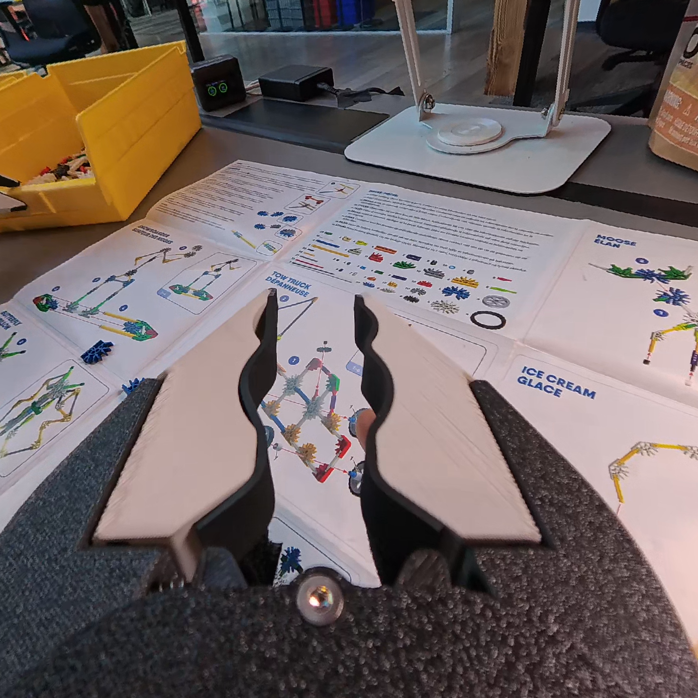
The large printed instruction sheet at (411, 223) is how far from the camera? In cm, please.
34 cm.

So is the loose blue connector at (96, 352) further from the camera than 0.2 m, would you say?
Yes.

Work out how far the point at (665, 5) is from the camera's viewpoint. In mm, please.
1481 mm.

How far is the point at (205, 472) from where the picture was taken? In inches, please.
3 in.

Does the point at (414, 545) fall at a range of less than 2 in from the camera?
No.

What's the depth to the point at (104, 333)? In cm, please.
28 cm.

